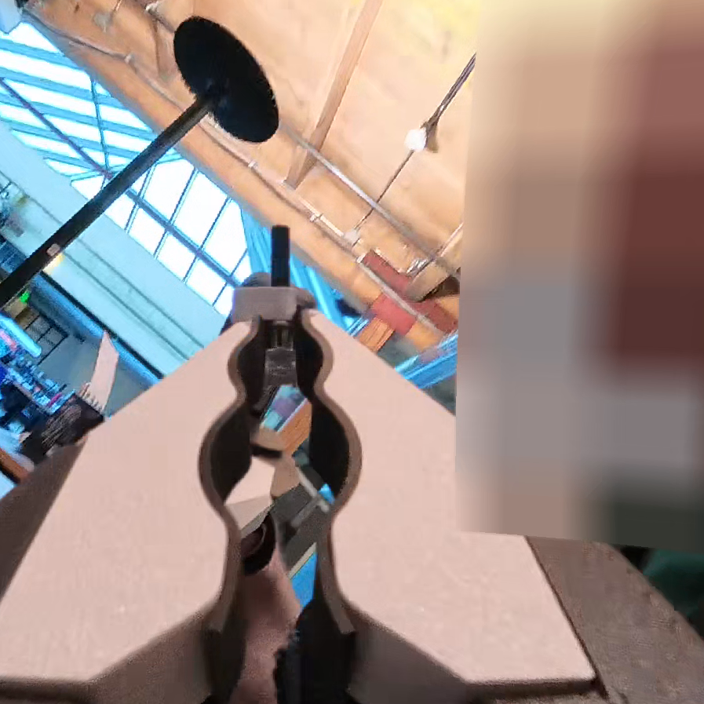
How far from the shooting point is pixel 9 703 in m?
0.056

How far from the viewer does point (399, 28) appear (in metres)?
3.503

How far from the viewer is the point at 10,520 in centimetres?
7.6

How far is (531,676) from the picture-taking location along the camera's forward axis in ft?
0.210

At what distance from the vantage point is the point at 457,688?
0.205ft

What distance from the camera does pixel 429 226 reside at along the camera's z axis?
458.4 centimetres

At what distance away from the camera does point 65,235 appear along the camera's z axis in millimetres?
1663

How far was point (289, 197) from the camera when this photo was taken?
481.5 cm
